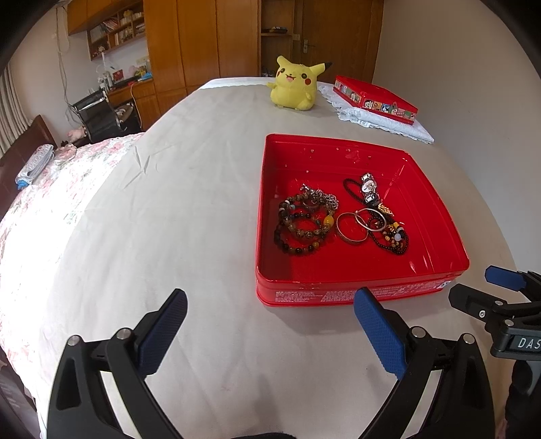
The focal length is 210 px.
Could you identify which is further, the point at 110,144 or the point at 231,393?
the point at 110,144

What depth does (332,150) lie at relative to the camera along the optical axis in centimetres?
30.3

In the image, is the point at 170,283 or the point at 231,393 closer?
the point at 231,393

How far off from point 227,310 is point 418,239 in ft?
0.94

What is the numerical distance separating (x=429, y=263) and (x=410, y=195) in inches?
4.86

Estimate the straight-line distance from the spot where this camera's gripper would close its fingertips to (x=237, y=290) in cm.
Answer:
9.6

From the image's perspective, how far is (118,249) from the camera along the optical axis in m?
0.24

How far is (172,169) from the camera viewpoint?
13.41 inches

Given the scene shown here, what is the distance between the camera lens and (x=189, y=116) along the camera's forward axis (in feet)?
1.61

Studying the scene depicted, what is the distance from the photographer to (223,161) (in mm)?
351

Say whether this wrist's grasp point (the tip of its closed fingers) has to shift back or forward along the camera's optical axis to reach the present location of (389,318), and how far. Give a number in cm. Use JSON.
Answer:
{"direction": "back", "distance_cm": 5.5}

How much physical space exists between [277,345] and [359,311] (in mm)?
114

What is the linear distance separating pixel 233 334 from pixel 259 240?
101mm

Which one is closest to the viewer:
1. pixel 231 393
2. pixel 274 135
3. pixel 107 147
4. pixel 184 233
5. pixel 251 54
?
pixel 231 393

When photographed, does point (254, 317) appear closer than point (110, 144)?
Yes

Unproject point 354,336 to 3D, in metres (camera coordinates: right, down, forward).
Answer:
(0.089, 0.113, 0.184)

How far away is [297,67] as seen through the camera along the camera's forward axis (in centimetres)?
41.7

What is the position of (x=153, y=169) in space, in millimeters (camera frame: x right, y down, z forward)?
(-225, -115, 342)

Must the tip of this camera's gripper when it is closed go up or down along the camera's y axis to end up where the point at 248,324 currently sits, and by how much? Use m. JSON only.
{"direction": "down", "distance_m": 0.061}

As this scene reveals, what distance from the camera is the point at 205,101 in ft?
1.88

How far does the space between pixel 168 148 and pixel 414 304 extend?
1.693 ft

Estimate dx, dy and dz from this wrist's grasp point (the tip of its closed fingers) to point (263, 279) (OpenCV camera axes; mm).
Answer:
(-5, 3, 24)

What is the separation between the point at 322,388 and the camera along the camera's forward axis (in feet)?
0.50

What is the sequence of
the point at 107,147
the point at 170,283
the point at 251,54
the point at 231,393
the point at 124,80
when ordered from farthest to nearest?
the point at 124,80
the point at 251,54
the point at 107,147
the point at 170,283
the point at 231,393

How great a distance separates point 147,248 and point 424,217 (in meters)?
0.41

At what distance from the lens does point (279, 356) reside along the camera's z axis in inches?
6.84

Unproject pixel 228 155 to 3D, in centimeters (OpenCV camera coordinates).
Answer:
(-7.7, -13.6, 36.2)
